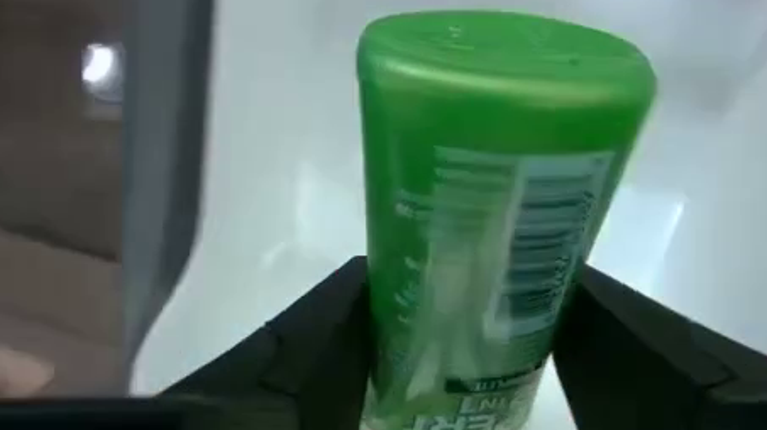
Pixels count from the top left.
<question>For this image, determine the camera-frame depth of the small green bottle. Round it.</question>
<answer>Around 0.07 metres.</answer>
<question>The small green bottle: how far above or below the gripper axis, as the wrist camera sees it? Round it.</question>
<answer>Should be 0.03 metres up.</answer>
